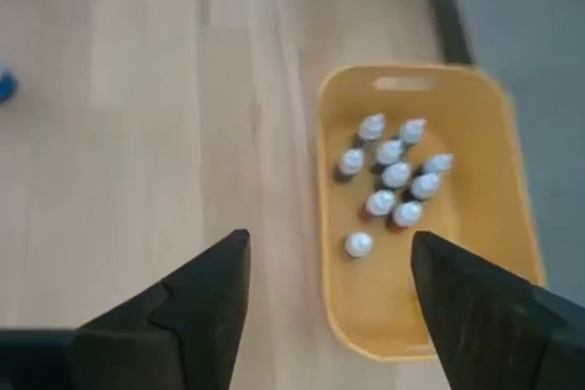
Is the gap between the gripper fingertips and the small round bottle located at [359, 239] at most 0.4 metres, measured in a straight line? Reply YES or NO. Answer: YES
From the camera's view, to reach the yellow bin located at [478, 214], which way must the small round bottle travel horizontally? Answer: right
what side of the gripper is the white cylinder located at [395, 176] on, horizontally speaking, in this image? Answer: right
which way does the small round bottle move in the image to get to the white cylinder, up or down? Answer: up
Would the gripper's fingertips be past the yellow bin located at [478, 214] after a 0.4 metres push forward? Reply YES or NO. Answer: YES
